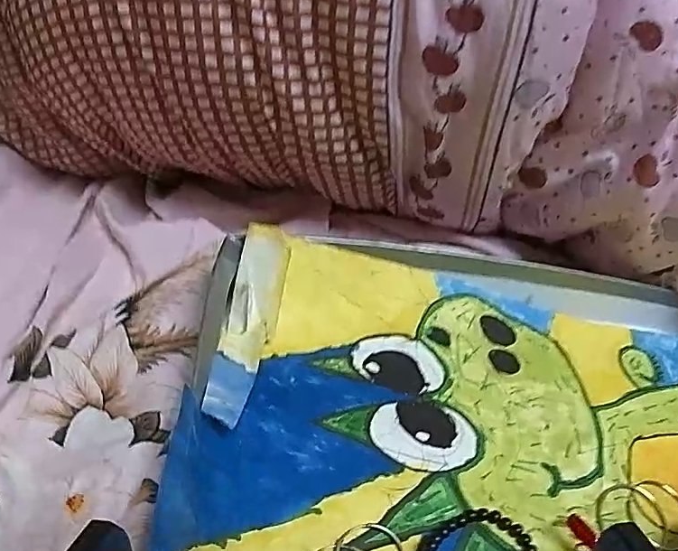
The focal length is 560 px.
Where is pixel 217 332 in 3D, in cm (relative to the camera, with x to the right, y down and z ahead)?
(-5.8, 2.6, 26.1)

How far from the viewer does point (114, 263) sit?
1.039 feet

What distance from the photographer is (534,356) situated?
315mm

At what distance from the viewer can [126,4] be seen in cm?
26.1

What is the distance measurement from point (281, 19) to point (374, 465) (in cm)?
22.5

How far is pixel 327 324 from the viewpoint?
0.301 meters

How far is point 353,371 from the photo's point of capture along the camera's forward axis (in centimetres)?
28.3

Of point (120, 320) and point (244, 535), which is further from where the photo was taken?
point (120, 320)

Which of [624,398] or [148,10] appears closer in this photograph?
[148,10]

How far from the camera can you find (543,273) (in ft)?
1.110

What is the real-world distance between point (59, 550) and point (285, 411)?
12.3 cm

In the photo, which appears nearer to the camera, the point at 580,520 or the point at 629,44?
the point at 580,520

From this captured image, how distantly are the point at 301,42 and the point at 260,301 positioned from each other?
0.449 ft

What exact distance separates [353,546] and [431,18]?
0.248m

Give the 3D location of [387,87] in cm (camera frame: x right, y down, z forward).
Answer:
(2.5, -10.1, 28.4)

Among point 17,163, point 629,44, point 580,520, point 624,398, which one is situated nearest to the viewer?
point 580,520

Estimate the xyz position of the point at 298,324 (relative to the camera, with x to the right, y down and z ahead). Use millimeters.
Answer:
(-22, 26, 296)

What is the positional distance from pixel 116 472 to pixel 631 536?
19.1 cm

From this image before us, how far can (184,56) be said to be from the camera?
278mm

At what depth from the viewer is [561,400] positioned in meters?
0.292

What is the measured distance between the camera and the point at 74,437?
22.1 centimetres

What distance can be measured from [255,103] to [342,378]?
0.157 meters

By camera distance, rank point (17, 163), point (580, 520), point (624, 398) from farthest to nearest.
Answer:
point (17, 163) > point (624, 398) > point (580, 520)
